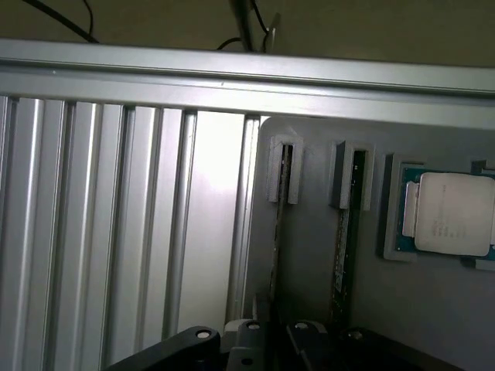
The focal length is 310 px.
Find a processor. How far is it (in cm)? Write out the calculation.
Pixel: (452, 224)
Edge pixels: (447, 254), (452, 173)
Span in pixels = √((452 - 447)² + (254 - 173)²) = 81 px
Actual span ≈ 4.2 cm
Distance = focal length × actual span / span in pixels = 310 × 4.2 / 81 = 16.1 cm
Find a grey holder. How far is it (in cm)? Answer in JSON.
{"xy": [310, 256], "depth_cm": 17.6}
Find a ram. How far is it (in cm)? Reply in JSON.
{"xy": [277, 247], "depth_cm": 17.2}
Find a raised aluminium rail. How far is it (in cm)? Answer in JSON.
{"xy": [232, 73], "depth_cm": 18.3}
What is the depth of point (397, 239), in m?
0.163
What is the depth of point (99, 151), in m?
0.193
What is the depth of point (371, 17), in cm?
101.1
